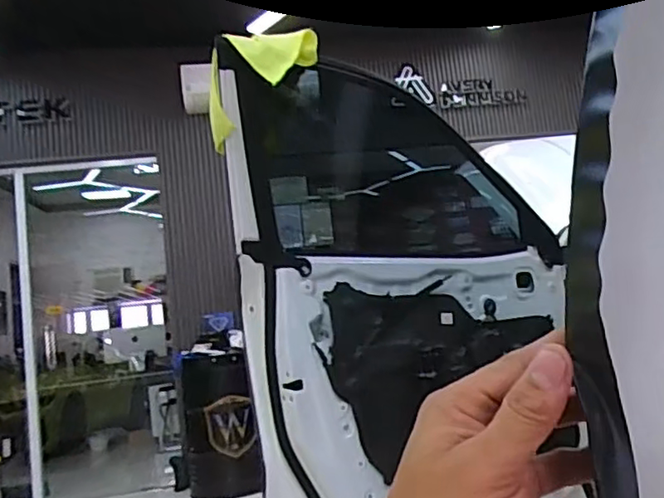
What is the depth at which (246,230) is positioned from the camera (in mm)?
1467

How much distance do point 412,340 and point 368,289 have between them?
184 millimetres

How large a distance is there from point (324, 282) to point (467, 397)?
125.5 cm

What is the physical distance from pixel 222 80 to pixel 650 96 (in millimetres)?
1284

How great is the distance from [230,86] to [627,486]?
1.317 meters

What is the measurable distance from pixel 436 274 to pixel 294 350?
463 millimetres

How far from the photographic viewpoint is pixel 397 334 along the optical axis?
5.268 feet

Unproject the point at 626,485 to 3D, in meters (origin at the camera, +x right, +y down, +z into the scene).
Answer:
(0.124, 0.100, 0.257)

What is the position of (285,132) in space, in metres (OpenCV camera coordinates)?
(-0.184, -0.459, 2.484)

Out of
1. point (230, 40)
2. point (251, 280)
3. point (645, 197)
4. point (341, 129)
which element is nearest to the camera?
point (645, 197)

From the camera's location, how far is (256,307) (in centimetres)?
150.2

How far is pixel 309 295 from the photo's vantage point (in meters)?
1.493

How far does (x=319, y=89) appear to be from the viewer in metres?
2.497

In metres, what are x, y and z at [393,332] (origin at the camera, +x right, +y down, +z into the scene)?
(0.159, 0.214, 1.600)

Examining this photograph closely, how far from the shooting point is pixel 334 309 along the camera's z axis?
4.981 ft

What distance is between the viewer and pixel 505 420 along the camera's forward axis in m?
0.251

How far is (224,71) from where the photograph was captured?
143.1cm

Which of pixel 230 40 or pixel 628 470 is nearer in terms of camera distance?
pixel 628 470

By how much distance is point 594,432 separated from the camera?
0.838 feet

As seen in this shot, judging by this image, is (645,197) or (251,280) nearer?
(645,197)

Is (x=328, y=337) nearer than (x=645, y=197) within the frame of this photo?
No

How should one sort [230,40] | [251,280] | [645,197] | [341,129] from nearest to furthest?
[645,197], [230,40], [251,280], [341,129]

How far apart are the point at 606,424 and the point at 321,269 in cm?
128.6
